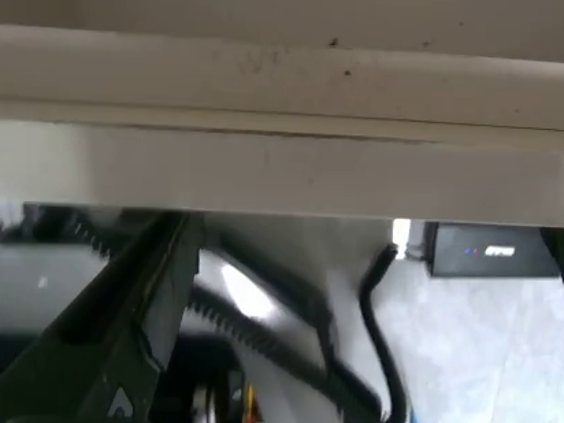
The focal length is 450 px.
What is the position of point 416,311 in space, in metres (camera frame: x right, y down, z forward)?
(0.236, 0.174, 0.751)

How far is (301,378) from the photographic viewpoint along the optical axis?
487 mm

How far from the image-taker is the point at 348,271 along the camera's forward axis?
73.2cm

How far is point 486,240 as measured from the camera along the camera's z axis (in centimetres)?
64.4

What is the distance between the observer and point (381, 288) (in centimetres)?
73.9

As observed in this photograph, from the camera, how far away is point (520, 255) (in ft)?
2.125

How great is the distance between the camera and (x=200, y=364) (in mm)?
501

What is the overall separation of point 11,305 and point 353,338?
506 mm

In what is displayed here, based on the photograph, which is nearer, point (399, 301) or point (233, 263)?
point (233, 263)

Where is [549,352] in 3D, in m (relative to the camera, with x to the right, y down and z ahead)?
(0.499, 0.264, 0.766)

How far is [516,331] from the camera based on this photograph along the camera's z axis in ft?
2.475

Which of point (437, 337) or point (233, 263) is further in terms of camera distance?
point (437, 337)

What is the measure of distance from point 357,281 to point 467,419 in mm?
393

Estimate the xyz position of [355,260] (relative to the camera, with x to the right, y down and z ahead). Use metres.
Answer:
(0.122, 0.081, 0.723)

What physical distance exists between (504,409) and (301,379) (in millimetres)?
571

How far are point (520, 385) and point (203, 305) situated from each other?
68.0cm

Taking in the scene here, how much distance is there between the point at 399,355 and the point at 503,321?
197 millimetres

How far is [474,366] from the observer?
0.787 m

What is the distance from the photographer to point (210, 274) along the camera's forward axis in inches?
17.90
